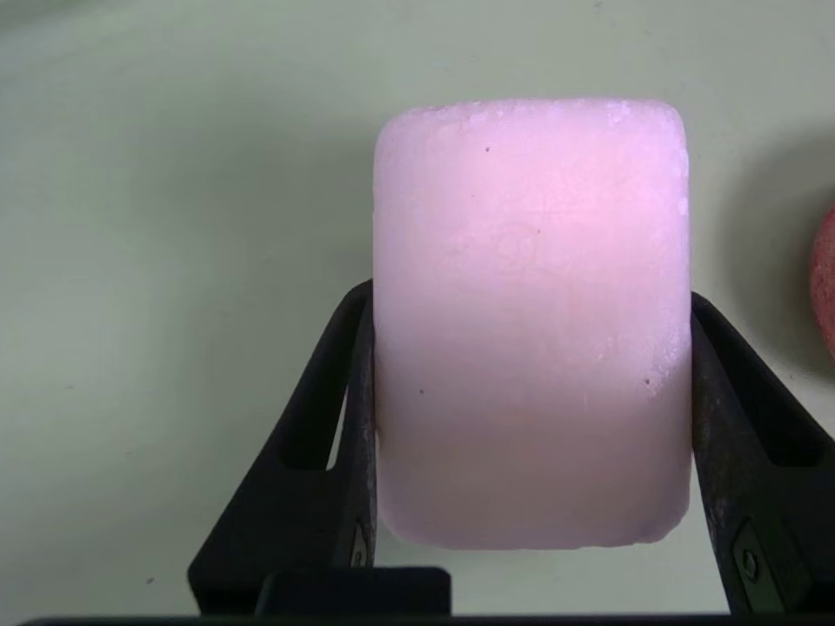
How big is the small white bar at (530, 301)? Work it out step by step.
Real span ~ 8.7 cm
Edges: (530, 100), (532, 548)
Span in pixels = sqrt((532 - 530)**2 + (548 - 100)**2) = 448 px
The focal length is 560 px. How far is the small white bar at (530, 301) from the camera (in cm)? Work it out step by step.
Depth = focal length * real span / span in pixels = 560 * 8.7 / 448 = 10.9 cm
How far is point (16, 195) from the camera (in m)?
0.174
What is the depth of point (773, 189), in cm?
16.2
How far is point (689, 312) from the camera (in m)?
0.111
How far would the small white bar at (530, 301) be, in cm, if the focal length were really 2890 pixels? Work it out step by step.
Depth = focal length * real span / span in pixels = 2890 * 8.7 / 448 = 56.1 cm
